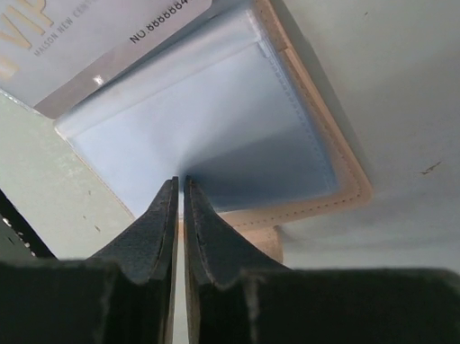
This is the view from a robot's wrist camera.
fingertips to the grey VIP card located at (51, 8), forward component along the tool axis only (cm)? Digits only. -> 1.6
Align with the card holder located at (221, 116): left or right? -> right
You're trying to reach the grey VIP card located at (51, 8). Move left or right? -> left
